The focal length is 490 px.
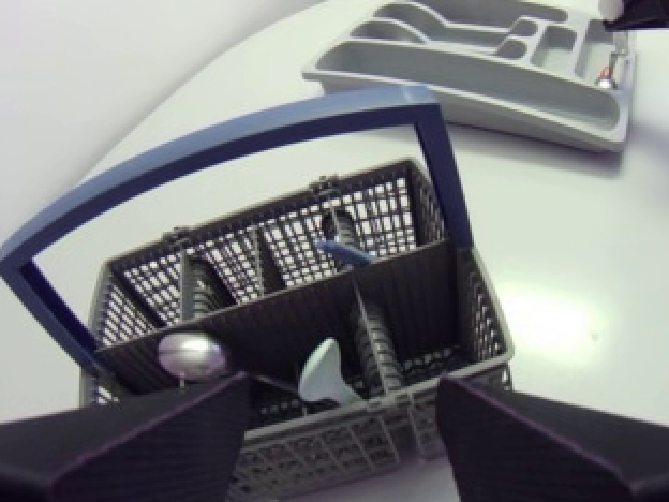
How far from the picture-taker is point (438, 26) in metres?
0.616

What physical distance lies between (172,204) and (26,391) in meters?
0.260

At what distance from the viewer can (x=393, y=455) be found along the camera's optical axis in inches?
10.19

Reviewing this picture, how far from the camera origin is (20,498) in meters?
0.039

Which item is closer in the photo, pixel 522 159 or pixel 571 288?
pixel 571 288

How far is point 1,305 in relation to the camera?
496 mm

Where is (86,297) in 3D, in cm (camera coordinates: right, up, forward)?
(-26.1, -4.7, 46.3)

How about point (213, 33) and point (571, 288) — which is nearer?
point (571, 288)

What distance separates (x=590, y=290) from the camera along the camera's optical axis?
33.3 cm

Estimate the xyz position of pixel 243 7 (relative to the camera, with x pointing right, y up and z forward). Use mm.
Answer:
(-172, 457, 822)

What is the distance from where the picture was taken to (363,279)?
0.252 m

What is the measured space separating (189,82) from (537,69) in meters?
0.533

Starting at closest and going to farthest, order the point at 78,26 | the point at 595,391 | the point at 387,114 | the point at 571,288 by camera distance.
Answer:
the point at 387,114 < the point at 595,391 < the point at 571,288 < the point at 78,26

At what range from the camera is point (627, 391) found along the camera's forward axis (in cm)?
27.5

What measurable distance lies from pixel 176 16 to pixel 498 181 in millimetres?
592

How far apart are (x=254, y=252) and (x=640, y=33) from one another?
0.653 metres

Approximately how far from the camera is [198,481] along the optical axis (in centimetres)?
7.9

